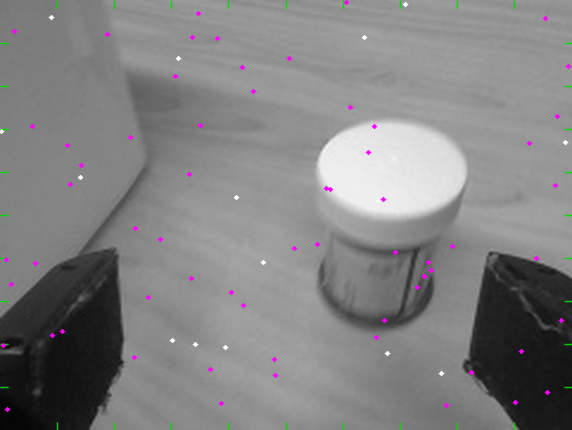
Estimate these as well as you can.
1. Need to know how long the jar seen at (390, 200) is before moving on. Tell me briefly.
Somewhere around 64 millimeters.
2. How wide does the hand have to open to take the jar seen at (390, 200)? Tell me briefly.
33 millimeters wide.
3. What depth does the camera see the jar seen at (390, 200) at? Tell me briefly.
Maybe 134 millimeters.
